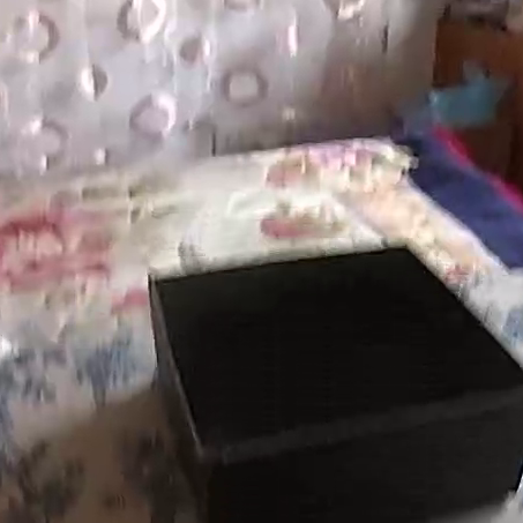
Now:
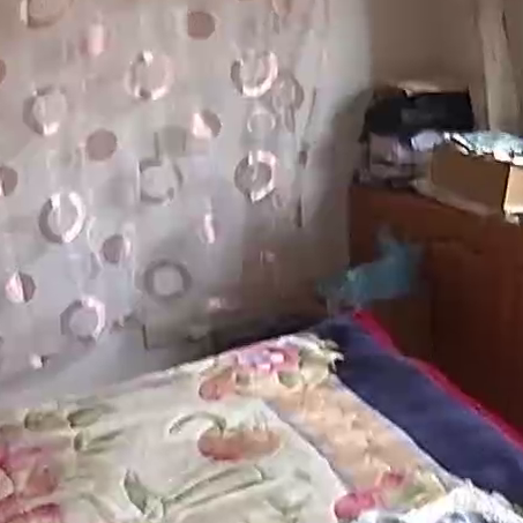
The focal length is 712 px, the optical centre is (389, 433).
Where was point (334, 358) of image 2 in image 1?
[408, 164]
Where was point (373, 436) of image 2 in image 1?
[441, 234]
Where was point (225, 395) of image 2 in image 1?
[293, 183]
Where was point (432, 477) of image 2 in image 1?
[496, 275]
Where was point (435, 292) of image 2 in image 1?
[516, 128]
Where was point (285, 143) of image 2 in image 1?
out of view
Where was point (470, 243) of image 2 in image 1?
out of view
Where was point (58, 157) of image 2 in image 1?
out of view
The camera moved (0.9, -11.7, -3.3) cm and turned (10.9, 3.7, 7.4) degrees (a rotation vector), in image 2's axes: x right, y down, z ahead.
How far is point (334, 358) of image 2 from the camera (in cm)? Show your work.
In image 1: (408, 164)
Lens distortion: too large to triangulate
Depth by eye ≈ 152.6 cm
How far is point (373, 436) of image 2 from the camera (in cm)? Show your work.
In image 1: (441, 234)
Lens distortion: too large to triangulate
Depth by eye ≈ 125.6 cm
